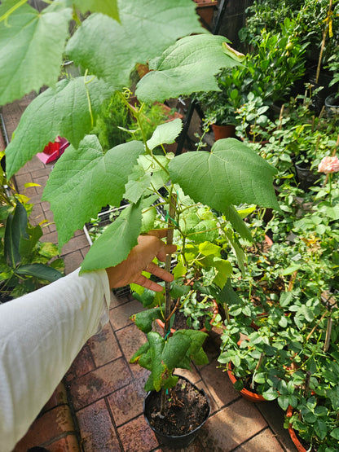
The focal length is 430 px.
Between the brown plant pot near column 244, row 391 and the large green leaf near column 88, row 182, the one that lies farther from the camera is the brown plant pot.
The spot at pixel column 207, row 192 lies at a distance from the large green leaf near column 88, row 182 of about 0.205m.
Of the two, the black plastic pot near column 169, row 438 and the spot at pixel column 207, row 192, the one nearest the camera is the spot at pixel column 207, row 192.
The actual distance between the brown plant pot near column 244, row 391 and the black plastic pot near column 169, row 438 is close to 0.270m.
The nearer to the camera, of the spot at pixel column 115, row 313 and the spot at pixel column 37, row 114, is the spot at pixel column 37, row 114.
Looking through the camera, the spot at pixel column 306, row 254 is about 1.233m away.
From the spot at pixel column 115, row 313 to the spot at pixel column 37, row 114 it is 1.120m.
